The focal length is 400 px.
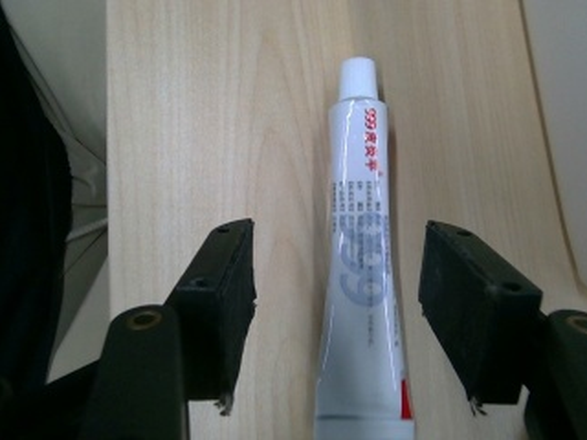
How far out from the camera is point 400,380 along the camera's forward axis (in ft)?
0.450

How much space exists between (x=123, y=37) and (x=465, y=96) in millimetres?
148

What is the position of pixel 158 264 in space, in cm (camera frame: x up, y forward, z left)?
(-1.8, 15.8, 5.3)

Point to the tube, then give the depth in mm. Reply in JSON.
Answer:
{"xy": [364, 266], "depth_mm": 137}

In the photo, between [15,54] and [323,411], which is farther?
[15,54]

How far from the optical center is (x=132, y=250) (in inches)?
6.29

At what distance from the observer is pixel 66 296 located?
24.8 centimetres

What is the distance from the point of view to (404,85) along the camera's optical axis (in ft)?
0.540

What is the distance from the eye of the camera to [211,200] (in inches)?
6.34

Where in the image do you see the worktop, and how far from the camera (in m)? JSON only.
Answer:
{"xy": [213, 110], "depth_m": 0.167}

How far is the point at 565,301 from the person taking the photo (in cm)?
14.9

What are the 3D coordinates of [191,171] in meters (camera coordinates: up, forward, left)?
(0.020, 0.163, 0.042)

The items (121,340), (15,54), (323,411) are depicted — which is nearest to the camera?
(121,340)

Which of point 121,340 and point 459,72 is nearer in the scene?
point 121,340

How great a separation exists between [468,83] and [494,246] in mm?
68

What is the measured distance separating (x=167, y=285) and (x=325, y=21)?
0.421 ft

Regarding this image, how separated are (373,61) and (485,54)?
0.052 metres

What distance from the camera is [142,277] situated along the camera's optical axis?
0.518 feet

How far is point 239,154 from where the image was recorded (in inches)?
6.44
